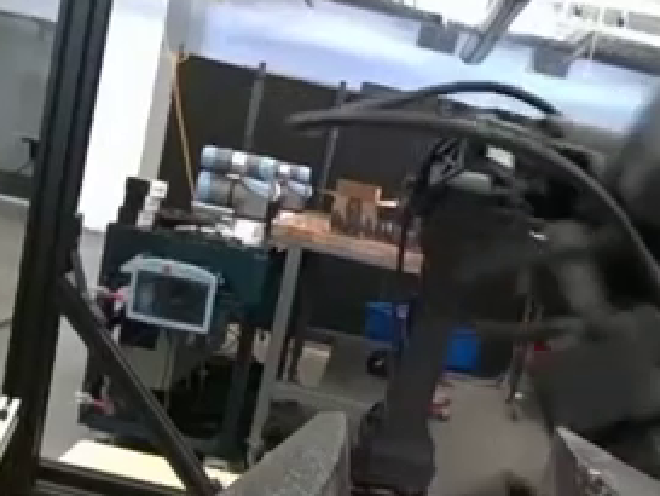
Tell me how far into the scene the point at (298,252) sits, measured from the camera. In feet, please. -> roughly 9.2 ft
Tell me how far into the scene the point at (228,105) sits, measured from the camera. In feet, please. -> roughly 15.2 ft
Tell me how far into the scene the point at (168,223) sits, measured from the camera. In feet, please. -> roughly 9.2 ft
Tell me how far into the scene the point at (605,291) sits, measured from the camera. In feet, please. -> roughly 1.1 ft
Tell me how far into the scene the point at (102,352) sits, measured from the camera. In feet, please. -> roughly 2.4 ft
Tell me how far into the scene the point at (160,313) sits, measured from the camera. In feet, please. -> roughly 8.7 ft
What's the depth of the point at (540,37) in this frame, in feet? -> roughly 15.6 ft
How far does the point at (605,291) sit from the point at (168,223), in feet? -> roughly 8.4 ft
